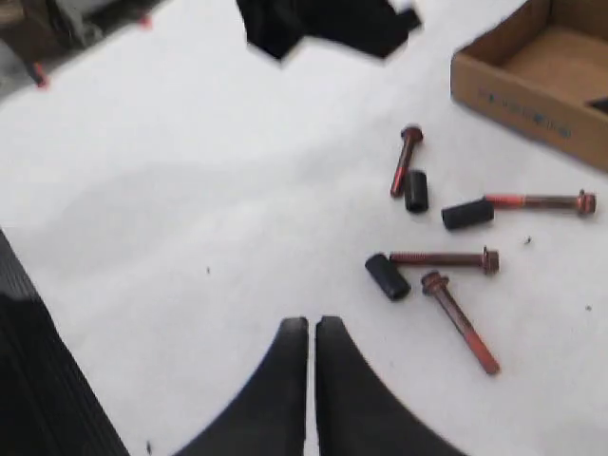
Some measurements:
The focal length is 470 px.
true distance the spot at pixel 323,264 to the spot at pixel 14,177:
37 centimetres.
Euclidean distance the spot at pixel 220,370 to the spot at pixel 363,320:
10 centimetres.
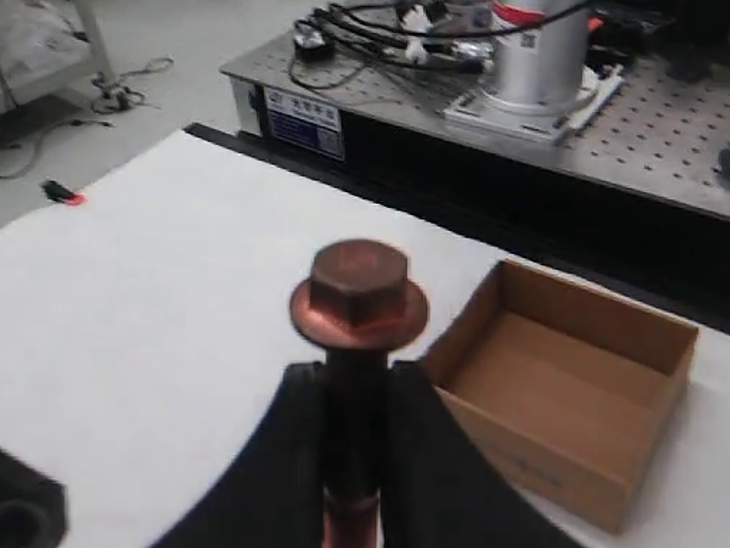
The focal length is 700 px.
true distance the spot at pixel 581,537 to the spot at pixel 217,35:
307 centimetres.
Euclidean distance the spot at pixel 256,250 to the spot at pixel 66,429:
25 centimetres.
